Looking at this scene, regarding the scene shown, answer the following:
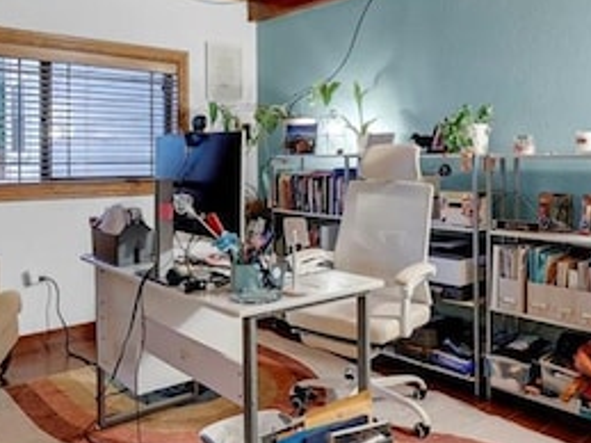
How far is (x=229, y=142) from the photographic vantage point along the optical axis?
2.18m

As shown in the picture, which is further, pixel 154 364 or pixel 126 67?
pixel 126 67

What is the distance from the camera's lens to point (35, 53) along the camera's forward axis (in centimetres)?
359

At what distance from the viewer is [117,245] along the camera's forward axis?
8.08 feet

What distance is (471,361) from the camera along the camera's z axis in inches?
124

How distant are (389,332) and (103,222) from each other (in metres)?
1.24

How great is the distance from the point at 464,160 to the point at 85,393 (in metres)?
2.17

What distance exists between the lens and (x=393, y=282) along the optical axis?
2.63 metres

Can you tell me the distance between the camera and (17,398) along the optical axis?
3.02 meters

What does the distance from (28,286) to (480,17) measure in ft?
9.93

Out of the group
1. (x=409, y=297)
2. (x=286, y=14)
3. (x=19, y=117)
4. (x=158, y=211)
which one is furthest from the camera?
(x=286, y=14)

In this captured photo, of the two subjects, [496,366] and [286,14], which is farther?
[286,14]

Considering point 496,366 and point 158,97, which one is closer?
point 496,366

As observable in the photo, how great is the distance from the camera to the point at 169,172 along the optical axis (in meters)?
2.44

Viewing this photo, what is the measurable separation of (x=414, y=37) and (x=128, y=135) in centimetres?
197

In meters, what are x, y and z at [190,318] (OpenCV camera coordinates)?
(-0.39, 0.34, 2.32)

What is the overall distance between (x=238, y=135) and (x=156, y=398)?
4.73ft

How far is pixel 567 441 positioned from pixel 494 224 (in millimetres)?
989

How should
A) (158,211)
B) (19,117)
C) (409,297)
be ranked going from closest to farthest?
(158,211), (409,297), (19,117)

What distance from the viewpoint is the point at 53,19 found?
11.9 ft

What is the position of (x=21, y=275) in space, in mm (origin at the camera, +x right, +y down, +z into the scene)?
(-1614, 300, 3679)

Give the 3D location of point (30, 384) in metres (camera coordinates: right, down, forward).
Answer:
(-1.33, 0.80, 3.19)

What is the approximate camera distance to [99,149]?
13.2 ft
